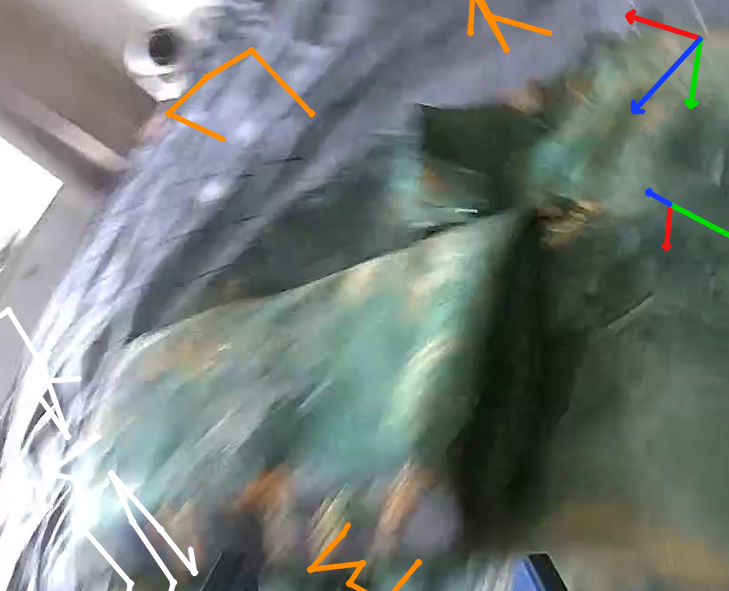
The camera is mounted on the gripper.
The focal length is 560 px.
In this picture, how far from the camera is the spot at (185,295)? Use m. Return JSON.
{"answer_m": 0.484}
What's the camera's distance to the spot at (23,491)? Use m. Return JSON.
{"answer_m": 0.555}
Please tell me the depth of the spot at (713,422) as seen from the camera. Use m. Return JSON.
{"answer_m": 0.153}
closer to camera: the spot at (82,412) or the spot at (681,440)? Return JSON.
{"answer": "spot at (681,440)"}
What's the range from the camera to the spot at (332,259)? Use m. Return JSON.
{"answer_m": 0.349}
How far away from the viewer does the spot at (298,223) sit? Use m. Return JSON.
{"answer_m": 0.381}
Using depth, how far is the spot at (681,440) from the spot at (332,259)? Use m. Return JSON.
{"answer_m": 0.237}
